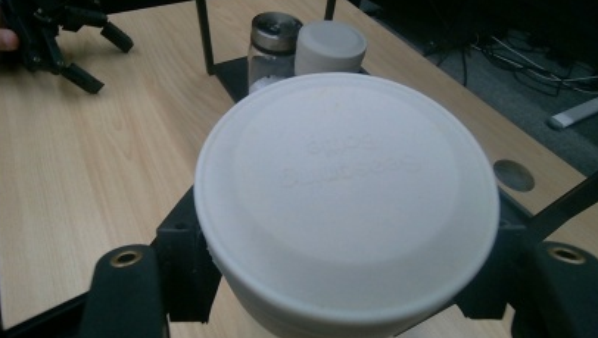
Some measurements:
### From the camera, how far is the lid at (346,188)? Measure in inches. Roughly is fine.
3

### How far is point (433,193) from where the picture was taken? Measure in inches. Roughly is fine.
3

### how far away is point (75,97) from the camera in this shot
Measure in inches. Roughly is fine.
15

